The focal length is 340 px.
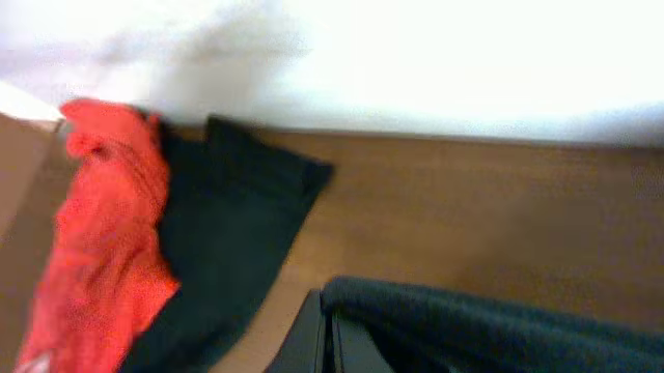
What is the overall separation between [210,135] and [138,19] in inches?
5.77

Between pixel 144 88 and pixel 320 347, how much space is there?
1.226 ft

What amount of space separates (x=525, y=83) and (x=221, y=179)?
0.921 ft

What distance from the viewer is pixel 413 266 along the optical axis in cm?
27.6

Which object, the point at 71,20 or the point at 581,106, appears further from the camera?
the point at 71,20

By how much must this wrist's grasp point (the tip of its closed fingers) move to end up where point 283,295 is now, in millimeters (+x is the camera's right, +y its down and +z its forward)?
(-44, 64, 208)

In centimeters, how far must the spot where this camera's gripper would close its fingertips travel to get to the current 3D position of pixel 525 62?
19.0

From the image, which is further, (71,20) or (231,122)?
(231,122)

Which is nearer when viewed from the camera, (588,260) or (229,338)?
(588,260)

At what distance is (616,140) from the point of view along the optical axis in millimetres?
254

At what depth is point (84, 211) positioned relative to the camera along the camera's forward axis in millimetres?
413

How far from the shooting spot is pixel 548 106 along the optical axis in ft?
0.76

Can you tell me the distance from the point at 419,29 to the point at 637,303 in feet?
0.75

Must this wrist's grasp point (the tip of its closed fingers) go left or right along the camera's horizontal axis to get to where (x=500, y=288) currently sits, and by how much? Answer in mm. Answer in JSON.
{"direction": "right", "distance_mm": 126}

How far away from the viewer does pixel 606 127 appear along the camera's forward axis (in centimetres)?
24.2

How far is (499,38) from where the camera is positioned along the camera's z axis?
187 millimetres

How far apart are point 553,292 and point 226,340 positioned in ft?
0.87

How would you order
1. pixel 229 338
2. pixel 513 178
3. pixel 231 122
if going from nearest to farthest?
pixel 513 178, pixel 229 338, pixel 231 122

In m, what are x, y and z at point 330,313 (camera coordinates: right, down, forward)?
(-0.001, 0.030, 0.080)

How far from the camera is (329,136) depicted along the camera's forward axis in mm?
345

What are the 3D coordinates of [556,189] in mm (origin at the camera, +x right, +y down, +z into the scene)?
(174, 1, 261)

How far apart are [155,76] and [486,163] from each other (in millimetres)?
315

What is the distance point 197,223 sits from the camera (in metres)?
0.34

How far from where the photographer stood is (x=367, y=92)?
26.8 centimetres

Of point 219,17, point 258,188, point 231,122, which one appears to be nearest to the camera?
point 219,17

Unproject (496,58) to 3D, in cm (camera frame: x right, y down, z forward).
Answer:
(9.8, -7.8, 20.1)

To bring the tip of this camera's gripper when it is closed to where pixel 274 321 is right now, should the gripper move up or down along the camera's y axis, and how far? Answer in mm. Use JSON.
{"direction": "down", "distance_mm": 86}
